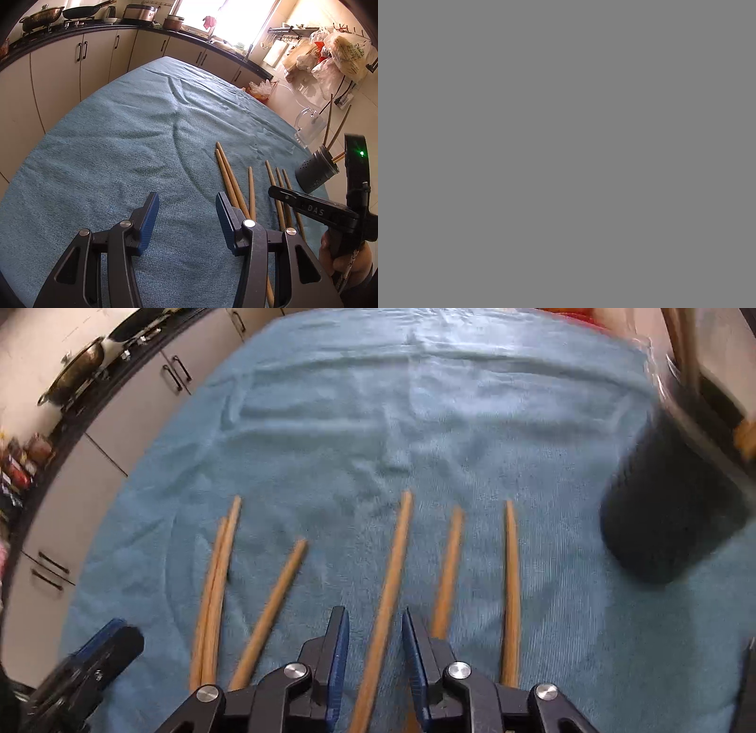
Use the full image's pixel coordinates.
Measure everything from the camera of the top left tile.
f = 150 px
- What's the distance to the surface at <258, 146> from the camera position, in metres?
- 0.268 m
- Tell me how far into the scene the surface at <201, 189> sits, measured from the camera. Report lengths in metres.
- 0.155 m
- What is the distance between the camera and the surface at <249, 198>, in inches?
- 6.9 in
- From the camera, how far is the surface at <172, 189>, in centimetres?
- 14.1 cm
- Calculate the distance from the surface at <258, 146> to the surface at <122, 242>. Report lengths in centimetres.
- 28.1 cm
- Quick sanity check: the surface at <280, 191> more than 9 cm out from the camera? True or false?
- True
